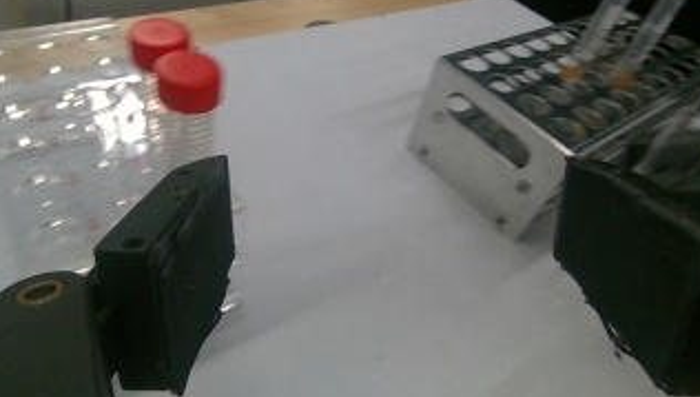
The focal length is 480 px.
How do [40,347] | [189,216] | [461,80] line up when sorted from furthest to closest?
1. [461,80]
2. [189,216]
3. [40,347]

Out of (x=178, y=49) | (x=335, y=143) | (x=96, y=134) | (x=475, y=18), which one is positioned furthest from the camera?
(x=475, y=18)

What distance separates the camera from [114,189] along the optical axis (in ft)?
0.598

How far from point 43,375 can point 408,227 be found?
250mm

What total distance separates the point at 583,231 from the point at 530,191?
0.625 ft

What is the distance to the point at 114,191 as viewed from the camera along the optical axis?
0.181 m

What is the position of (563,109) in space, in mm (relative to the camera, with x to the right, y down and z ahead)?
(123, -51, 276)

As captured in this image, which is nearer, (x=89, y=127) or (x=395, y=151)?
(x=89, y=127)

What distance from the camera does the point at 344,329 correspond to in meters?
0.238

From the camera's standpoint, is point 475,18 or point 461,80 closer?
point 461,80

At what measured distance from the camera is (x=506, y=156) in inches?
11.22

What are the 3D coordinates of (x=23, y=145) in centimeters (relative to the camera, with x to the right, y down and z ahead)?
(-13.2, -2.1, 18.9)

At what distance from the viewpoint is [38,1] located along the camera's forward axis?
155.7 centimetres

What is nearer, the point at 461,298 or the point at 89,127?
the point at 89,127

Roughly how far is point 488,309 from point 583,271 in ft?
0.574

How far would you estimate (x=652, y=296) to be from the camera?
0.076m

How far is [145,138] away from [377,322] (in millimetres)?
140

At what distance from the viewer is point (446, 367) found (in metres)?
0.235

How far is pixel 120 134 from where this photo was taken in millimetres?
204

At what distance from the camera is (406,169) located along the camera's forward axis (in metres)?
0.328

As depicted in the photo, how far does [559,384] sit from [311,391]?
4.82 inches

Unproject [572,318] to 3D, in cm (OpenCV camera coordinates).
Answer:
(12.3, 6.6, 26.8)
